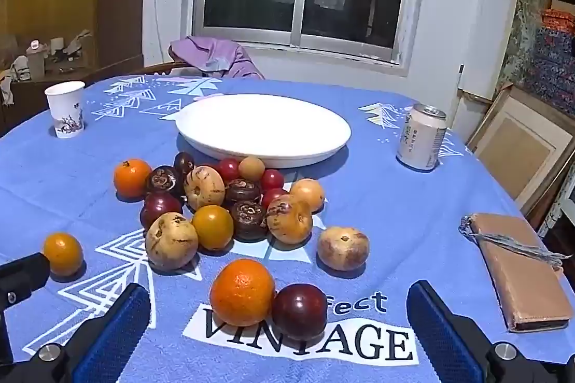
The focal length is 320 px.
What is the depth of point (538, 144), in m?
0.969
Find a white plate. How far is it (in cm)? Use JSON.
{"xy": [288, 132], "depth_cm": 49.9}
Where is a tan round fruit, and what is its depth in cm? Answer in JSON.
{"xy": [170, 238], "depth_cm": 23.5}
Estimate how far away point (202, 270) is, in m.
0.256
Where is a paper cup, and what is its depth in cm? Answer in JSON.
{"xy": [66, 95], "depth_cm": 40.5}
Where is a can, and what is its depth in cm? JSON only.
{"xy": [423, 132], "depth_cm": 42.0}
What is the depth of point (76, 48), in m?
1.295
